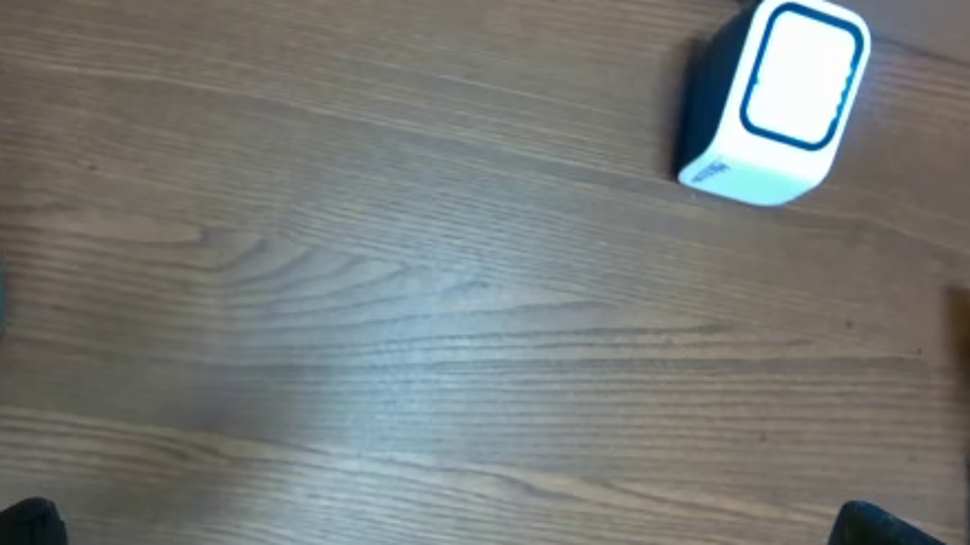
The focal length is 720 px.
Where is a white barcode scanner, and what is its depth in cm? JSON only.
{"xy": [782, 60], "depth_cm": 45.6}
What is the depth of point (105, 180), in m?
0.435
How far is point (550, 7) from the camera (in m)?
0.513
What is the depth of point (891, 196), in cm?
56.1
